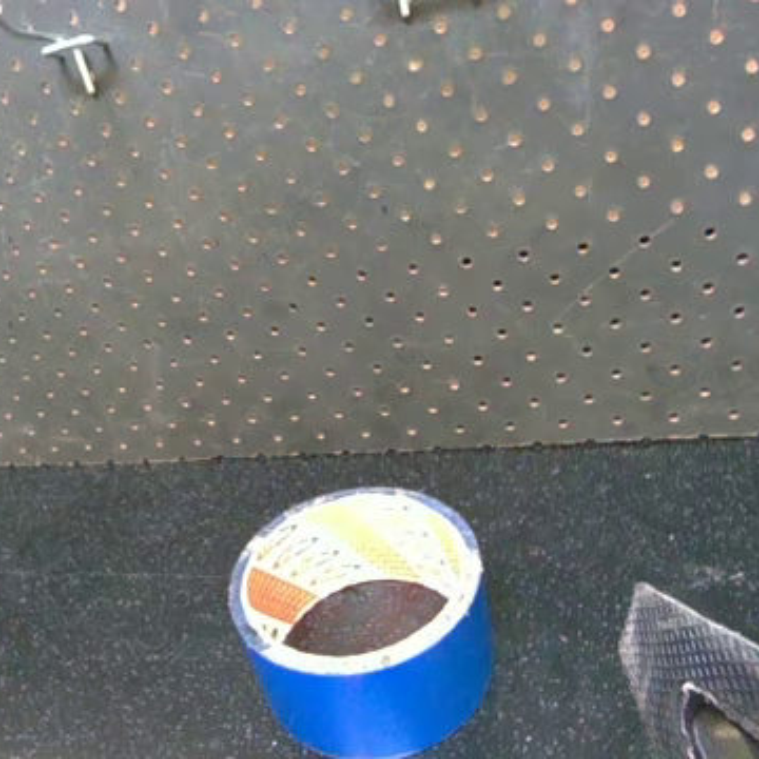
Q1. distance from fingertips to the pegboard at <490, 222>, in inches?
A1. 10.1 inches

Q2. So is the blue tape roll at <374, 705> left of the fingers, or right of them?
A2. right

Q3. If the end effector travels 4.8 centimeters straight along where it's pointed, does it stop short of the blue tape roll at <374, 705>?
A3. yes

